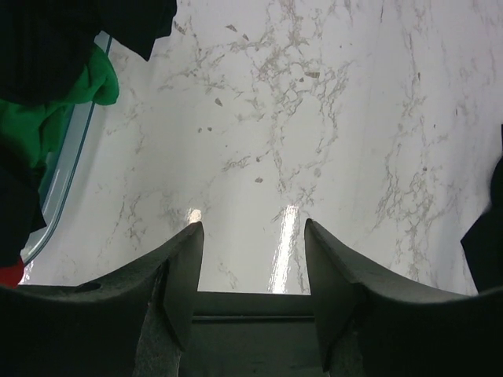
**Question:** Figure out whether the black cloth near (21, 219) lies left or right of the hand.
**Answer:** left

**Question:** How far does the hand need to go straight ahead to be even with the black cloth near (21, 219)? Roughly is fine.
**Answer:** 0.03m

